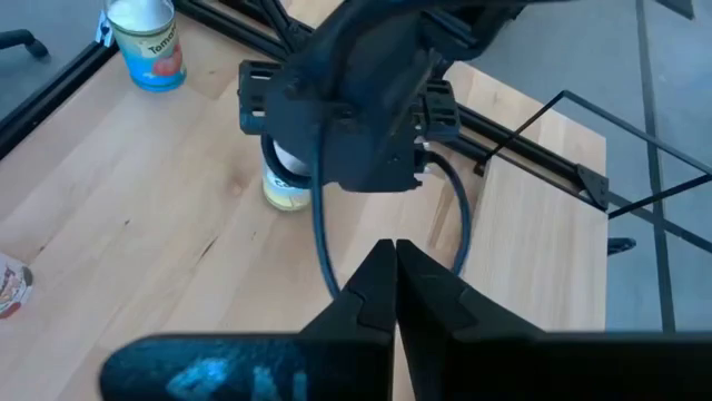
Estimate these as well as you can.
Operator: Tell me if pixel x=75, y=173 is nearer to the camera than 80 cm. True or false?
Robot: True.
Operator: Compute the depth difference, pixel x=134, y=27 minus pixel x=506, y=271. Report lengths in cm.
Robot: -6.6
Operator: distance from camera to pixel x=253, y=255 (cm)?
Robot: 40.9
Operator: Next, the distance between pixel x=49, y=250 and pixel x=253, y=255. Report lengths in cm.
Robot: 19.7
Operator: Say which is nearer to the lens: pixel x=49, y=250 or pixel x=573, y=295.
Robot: pixel x=49, y=250
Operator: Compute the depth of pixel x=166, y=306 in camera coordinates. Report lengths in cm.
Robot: 36.4
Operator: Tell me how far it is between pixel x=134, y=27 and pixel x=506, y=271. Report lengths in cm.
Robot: 50.0
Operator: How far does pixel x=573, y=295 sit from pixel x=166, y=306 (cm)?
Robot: 47.6
